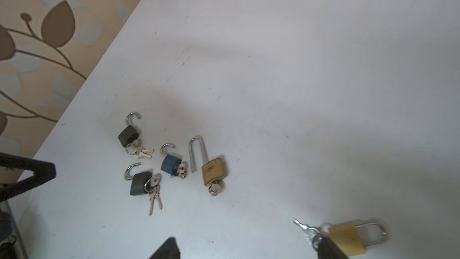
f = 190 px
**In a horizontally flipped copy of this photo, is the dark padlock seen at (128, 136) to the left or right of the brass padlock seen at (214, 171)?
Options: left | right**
right

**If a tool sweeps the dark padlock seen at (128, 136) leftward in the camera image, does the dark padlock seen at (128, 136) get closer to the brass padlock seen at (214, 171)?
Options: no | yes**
no

